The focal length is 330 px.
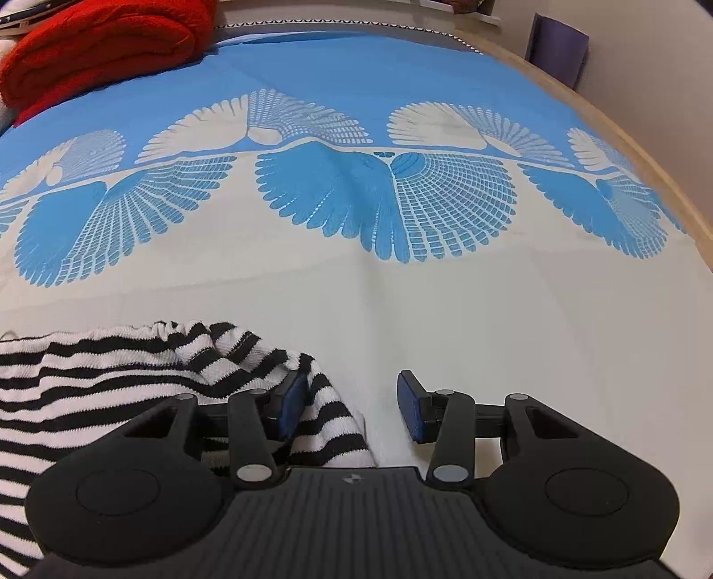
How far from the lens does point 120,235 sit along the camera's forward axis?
0.744 ft

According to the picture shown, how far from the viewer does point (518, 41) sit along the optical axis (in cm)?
83.2

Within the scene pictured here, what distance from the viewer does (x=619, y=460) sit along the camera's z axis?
0.161ft

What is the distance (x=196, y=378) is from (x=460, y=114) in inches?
18.36

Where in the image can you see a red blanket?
[103,45]

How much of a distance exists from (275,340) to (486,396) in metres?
0.126

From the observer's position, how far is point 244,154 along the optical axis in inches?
11.85

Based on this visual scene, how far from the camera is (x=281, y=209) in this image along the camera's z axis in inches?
9.96

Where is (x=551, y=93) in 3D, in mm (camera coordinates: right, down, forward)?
(465, -488, 574)

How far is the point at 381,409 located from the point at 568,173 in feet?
1.296

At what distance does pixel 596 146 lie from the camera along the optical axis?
0.429 meters

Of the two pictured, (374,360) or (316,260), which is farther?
(316,260)

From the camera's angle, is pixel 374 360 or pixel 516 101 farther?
pixel 516 101

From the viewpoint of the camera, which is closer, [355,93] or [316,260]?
[316,260]

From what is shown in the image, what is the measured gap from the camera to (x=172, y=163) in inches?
11.40

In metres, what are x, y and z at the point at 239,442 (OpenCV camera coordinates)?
(-0.026, 0.033, 0.068)

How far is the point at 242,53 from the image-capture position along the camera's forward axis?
55.9 centimetres

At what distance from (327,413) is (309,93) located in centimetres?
44.1
